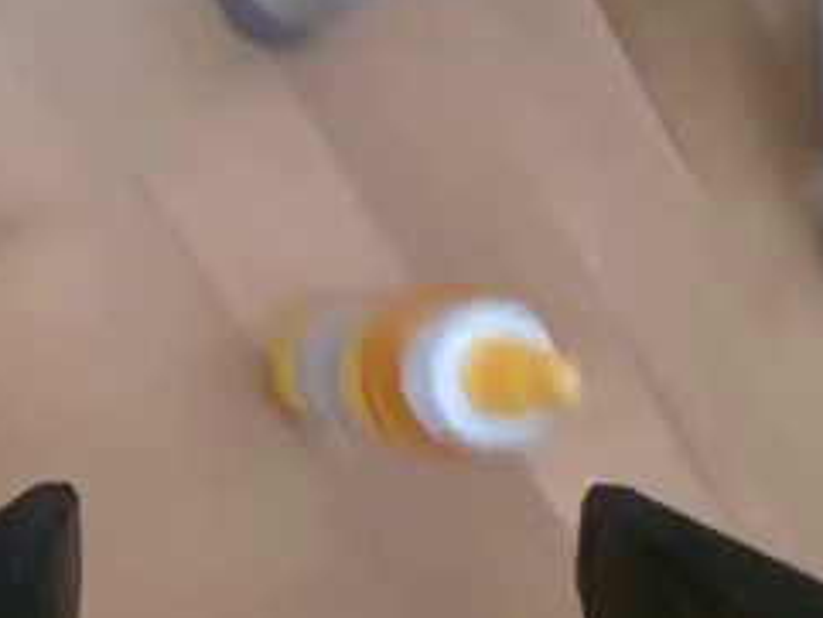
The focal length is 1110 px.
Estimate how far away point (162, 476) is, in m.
0.289
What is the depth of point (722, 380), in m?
0.336
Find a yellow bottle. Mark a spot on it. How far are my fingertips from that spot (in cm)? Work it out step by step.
Where the fingertips would meet: pixel (360, 544), depth ≈ 10.9 cm
Yellow bottle: pixel (425, 377), depth ≈ 21.3 cm
Forward = object depth − fingertip depth = 21.3 − 10.9 = 10.4 cm
Right of the fingertips ≈ 2.3 cm
Down from the fingertips ≈ -1.4 cm
Straight-line distance = √(forward² + right² + down²) = √(10.4² + 2.3² + (-1.4)²) = 10.7 cm
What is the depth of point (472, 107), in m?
0.312
